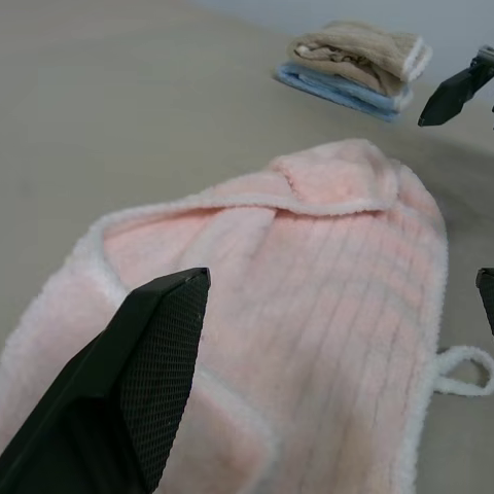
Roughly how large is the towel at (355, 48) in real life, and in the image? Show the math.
Actual span ~ 13.5 cm
Edge pixels: (311, 33), (421, 72)
Span in pixels = sqrt((421 - 311)**2 + (72 - 33)**2) = 117 px
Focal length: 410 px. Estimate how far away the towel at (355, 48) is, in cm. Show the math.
Distance from the camera = focal length * actual span / span in pixels = 410 * 13.5 / 117 = 47.3 cm
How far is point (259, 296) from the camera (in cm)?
20.6
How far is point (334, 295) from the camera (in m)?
0.22
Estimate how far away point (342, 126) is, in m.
0.44
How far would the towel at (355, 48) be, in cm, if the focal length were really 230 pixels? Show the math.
Distance from the camera = focal length * actual span / span in pixels = 230 * 13.5 / 117 = 26.5 cm
